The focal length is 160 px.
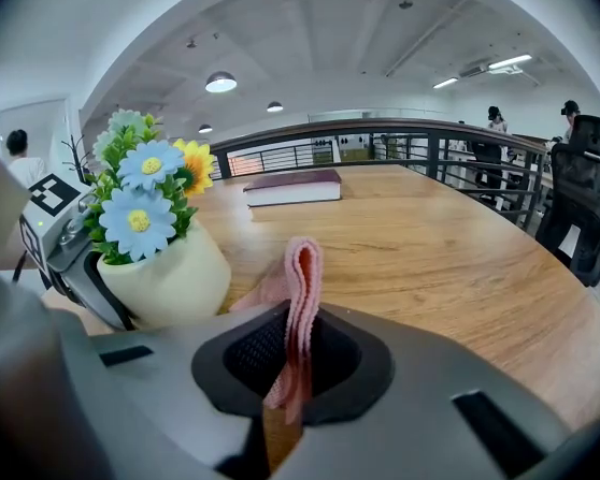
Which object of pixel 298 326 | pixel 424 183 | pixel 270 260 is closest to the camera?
pixel 298 326

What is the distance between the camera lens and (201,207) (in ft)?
1.393

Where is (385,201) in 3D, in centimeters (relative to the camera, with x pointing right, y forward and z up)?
(18.2, 31.6, 8.0)

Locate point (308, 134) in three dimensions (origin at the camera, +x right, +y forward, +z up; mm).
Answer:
(43, 752, 553)

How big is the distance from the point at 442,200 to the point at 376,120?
639 mm

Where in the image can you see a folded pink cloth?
(302, 297)

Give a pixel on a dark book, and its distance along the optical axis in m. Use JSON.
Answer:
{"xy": [293, 187], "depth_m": 0.342}

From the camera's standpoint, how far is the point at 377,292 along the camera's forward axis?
0.141m

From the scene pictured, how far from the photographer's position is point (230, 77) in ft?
5.549

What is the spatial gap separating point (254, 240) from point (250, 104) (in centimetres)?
611.7

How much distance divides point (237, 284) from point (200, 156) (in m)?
0.150

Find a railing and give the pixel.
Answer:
(408, 146)

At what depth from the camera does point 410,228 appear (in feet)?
0.723

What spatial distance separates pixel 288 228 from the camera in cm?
26.6

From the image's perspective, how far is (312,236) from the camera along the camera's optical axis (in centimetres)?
23.5

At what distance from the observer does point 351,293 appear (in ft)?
0.477

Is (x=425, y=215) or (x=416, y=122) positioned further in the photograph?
(x=416, y=122)

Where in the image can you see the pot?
(165,274)

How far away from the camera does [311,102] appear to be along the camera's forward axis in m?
4.352

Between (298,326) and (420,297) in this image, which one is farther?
(420,297)

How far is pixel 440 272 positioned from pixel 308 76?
19.603 ft
